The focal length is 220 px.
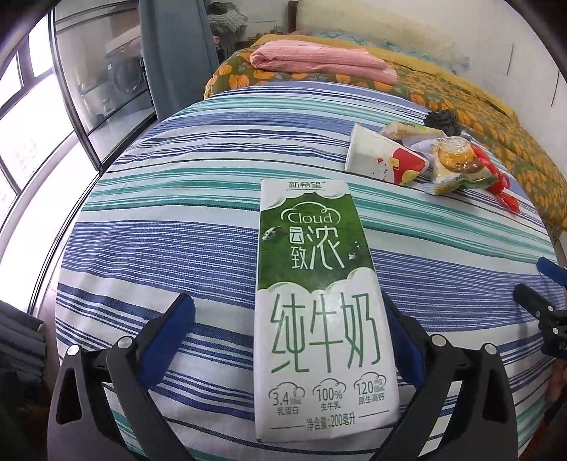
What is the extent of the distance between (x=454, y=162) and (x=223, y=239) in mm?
209

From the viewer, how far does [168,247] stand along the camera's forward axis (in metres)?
0.134

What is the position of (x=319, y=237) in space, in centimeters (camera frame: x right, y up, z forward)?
(1.5, 0.0, 9.0)

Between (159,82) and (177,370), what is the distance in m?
1.713

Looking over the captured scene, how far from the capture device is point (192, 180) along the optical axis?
0.572 ft

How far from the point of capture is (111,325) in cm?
9.9

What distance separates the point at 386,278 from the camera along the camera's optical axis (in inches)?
4.80

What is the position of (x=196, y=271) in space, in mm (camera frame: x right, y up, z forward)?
(-53, -21, 124)

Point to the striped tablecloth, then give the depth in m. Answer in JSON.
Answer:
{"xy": [159, 248], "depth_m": 0.134}

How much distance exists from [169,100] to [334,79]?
55.63 inches

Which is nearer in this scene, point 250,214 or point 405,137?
point 250,214

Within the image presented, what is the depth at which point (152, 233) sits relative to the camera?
0.464 feet

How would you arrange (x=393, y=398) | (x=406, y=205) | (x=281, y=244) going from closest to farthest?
(x=393, y=398)
(x=281, y=244)
(x=406, y=205)

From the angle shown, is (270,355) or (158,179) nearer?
(270,355)

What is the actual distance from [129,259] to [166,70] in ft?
5.327

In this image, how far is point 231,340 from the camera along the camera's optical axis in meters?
0.101

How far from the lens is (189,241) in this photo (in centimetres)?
13.7

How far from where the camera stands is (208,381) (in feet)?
0.286
